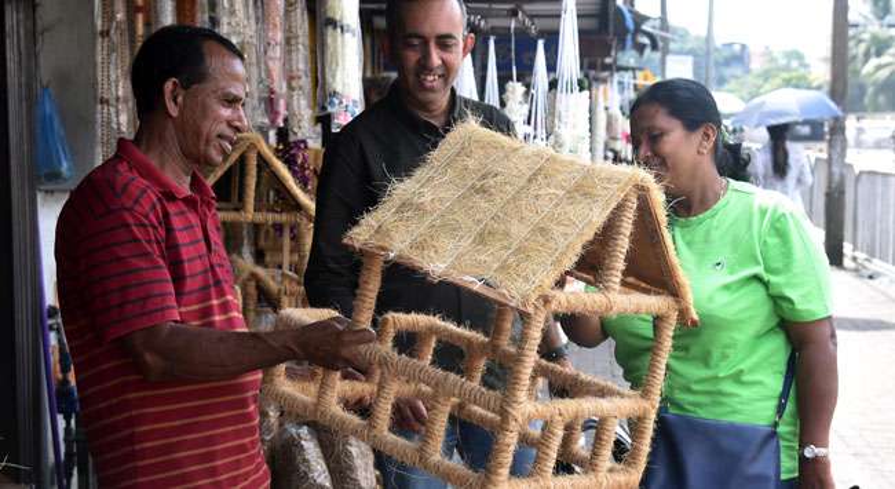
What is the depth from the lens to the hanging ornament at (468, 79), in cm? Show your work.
Edge pixels: (468, 53), (476, 100)
Physical span across the line of sight ≈ 31.8 cm
Apparent span = √((476 - 468)² + (100 - 53)²) = 48 px
Focal length ≈ 1130 px
Depth = focal length · physical span / apparent span = 1130 · 31.8 / 48 = 748.6 cm
